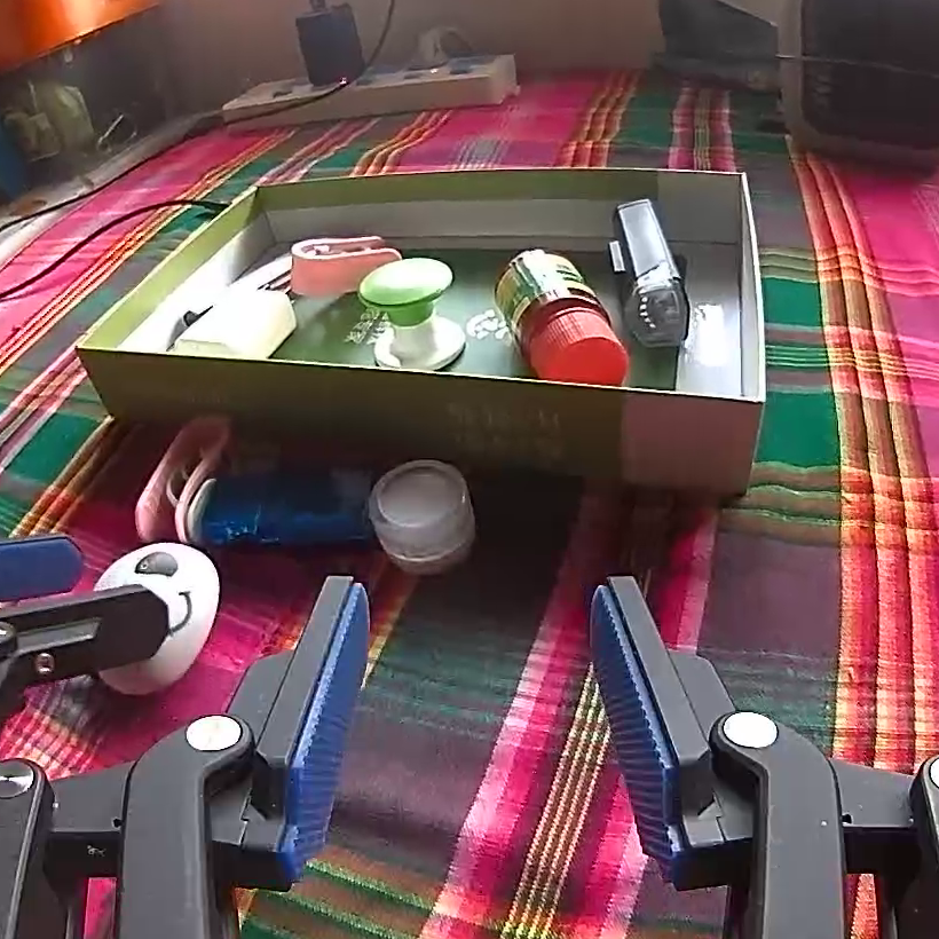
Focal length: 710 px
Which way must the camera pan, left or right, for the pink clip at (328, 263) to leave the frame without ever passing the middle?
right
If the two objects were actually the same size, which would look bigger in the image, the white cap at (423, 518) or the pink clip at (328, 263)?
the white cap
If you spun the picture half a turn, which of the pink clip at (328, 263) or the white cap at (423, 518) would sit higher in the frame?
the white cap
